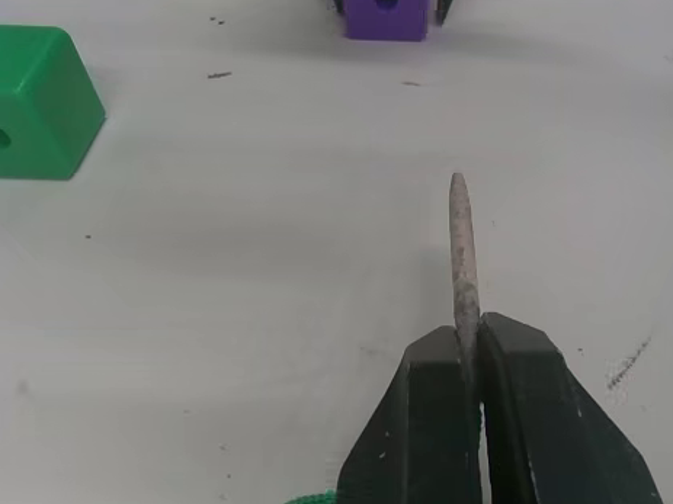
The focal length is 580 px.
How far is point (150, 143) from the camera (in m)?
0.168
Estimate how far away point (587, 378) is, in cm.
12.4
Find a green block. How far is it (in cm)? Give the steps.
Position in the image: (29, 114)
Edges: (29, 26), (29, 177)
Size in the image = 177 - 26 = 151 px
Actual size ≈ 3.9 cm
Distance from the camera = focal length · actual size / size in the image = 580 · 3.9 / 151 = 15.0 cm
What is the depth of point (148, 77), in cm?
18.7
